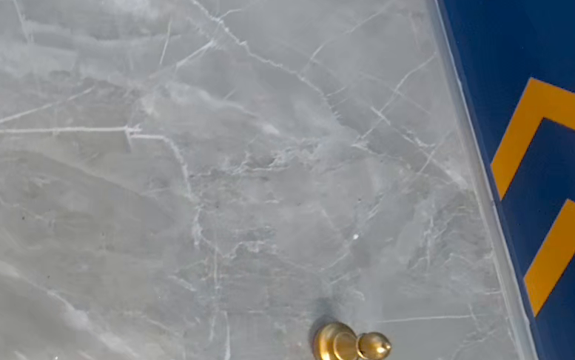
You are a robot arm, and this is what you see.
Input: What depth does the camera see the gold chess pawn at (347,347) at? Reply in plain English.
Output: The gold chess pawn at (347,347) is at a depth of 28.0 cm.
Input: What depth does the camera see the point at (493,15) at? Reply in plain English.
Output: The point at (493,15) is at a depth of 46.4 cm.
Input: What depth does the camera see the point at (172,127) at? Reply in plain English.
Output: The point at (172,127) is at a depth of 28.1 cm.
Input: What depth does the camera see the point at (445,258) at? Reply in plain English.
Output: The point at (445,258) is at a depth of 35.2 cm.
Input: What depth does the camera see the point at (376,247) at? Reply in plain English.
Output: The point at (376,247) is at a depth of 32.8 cm.
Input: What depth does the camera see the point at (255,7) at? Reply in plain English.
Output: The point at (255,7) is at a depth of 33.6 cm.
